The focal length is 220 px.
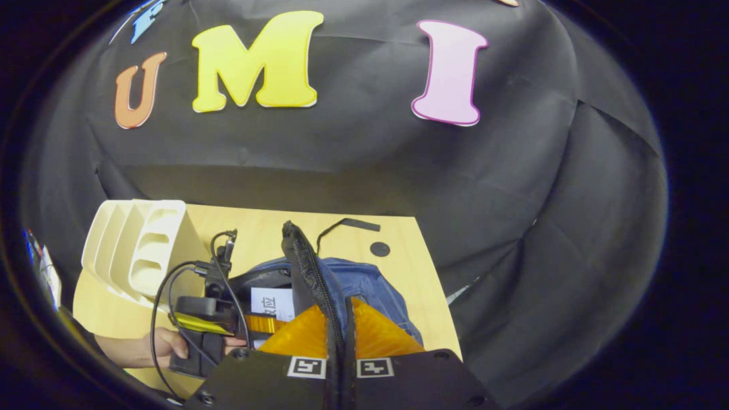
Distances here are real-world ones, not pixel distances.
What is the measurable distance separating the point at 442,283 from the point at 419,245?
0.378 meters

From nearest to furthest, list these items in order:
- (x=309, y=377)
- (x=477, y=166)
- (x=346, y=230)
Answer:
(x=309, y=377) → (x=477, y=166) → (x=346, y=230)

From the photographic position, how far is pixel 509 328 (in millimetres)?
563

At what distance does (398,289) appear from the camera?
485 mm

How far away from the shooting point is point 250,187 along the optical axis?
1.934ft

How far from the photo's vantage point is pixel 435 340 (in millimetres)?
370

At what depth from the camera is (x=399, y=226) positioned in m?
0.682

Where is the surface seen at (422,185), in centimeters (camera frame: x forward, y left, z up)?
(60.3, -16.1, 6.5)

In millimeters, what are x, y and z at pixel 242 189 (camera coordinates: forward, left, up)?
(594, 360, 59)

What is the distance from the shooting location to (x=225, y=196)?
0.612 meters

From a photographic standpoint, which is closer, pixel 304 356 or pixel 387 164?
pixel 304 356

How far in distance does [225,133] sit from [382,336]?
62.0 centimetres

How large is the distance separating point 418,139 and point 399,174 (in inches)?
4.69

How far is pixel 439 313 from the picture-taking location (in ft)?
1.426

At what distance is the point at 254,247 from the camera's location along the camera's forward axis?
53.4 centimetres

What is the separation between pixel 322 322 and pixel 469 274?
2.890 feet

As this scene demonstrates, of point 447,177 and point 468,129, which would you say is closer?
point 468,129
